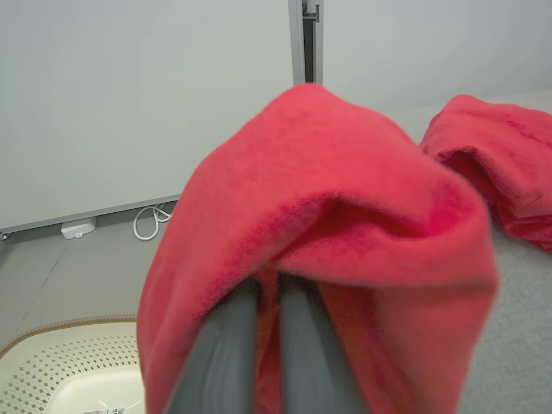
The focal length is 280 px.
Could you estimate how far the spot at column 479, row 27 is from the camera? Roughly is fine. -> Estimated at 68 centimetres.
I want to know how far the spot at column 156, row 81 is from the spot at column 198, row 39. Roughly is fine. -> I get 14 centimetres.
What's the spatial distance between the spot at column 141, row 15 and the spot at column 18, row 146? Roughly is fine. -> Close to 47 centimetres.
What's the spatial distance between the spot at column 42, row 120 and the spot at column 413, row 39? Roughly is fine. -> That's roughly 93 centimetres.
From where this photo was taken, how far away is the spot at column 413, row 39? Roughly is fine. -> I'd estimate 68 centimetres.
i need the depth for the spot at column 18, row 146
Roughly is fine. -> Estimated at 68 centimetres.
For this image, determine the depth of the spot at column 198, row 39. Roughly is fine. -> Looks like 61 centimetres.
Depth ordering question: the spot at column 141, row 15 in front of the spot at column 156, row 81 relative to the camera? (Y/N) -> Y
